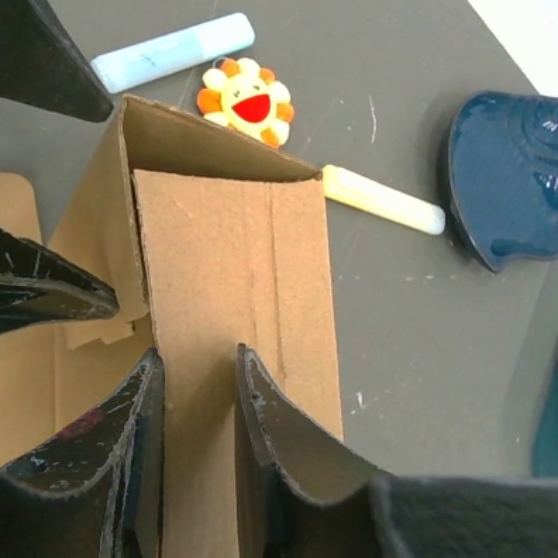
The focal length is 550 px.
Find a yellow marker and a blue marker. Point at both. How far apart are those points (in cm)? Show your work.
Yellow marker: at (347, 188), depth ≈ 39.6 cm
Blue marker: at (127, 68), depth ≈ 33.4 cm
Difference in the image plane ≈ 16.0 cm
Depth difference = 39.6 - 33.4 = 6.2 cm
Straight-line distance = √(difference in the image plane² + depth difference²) = √(16.0² + 6.2²) = 17.2 cm
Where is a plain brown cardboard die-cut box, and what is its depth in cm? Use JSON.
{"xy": [206, 223], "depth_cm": 15.5}
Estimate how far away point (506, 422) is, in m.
0.455
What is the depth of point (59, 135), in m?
0.321
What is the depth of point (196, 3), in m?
0.381
